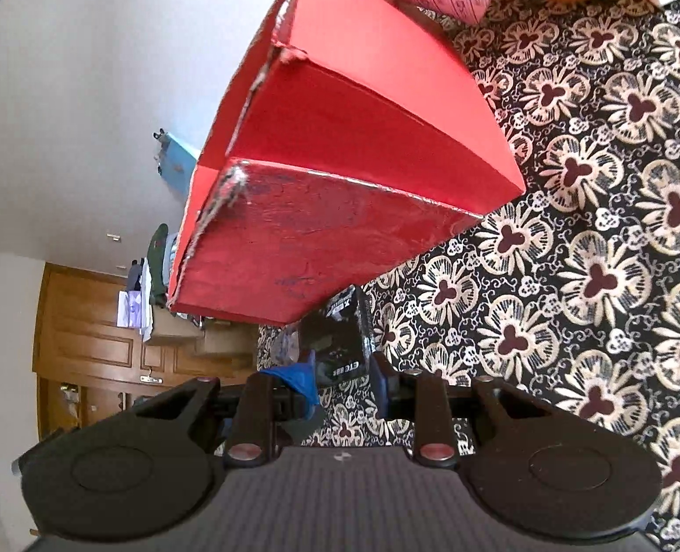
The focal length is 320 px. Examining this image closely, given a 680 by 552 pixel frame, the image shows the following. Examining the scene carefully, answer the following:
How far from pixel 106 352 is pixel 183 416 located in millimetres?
2609

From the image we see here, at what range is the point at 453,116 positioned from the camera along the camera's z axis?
0.12 meters

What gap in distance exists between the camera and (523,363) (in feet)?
0.41

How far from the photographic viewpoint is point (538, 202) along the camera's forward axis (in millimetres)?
131

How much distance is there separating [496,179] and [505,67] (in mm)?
90

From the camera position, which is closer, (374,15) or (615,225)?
(615,225)

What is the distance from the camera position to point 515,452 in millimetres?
51

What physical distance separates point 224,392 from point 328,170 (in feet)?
0.28

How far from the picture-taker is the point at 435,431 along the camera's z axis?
60 millimetres

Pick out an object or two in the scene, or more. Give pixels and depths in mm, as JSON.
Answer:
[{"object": "pink cylinder", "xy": [437, 4], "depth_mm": 137}, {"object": "black package", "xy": [339, 346], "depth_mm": 219}, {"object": "red box", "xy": [336, 165], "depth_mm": 119}]

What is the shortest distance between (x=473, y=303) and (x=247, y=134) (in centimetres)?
13.0

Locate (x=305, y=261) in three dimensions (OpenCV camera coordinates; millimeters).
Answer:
(-21, -9, 195)

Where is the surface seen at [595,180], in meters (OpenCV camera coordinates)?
(0.110, -0.042, 0.106)

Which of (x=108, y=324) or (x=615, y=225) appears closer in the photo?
(x=615, y=225)

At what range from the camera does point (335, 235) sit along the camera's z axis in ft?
0.55

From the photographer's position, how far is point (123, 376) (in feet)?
6.56

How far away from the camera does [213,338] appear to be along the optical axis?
1.19m

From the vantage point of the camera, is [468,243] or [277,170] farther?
[468,243]
